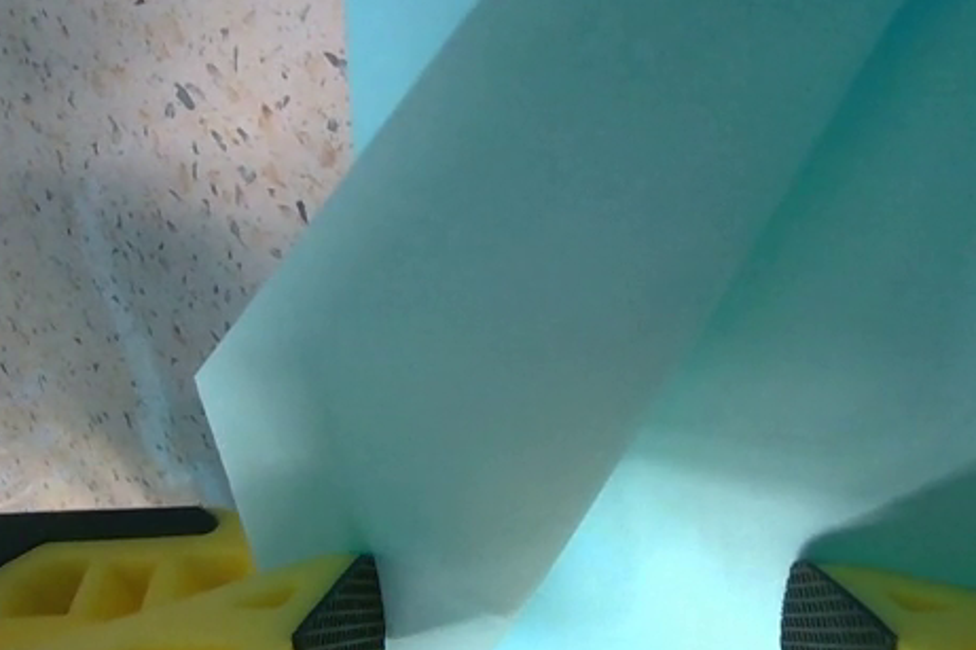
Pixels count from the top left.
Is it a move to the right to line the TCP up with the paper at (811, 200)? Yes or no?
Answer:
Yes.
